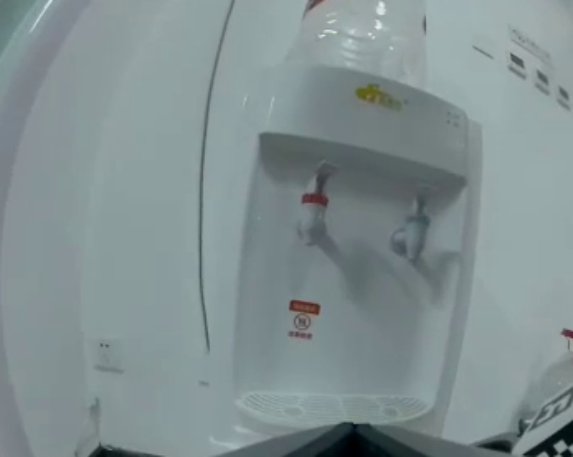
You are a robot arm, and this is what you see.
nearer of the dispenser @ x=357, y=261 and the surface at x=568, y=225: the dispenser @ x=357, y=261
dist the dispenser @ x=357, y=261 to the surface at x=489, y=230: 0.523 metres
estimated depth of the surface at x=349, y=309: 0.269 metres
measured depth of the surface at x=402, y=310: 0.265 metres
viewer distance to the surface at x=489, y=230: 0.540 metres
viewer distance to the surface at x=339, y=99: 0.278 metres
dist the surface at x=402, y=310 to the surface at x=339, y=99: 0.256 metres
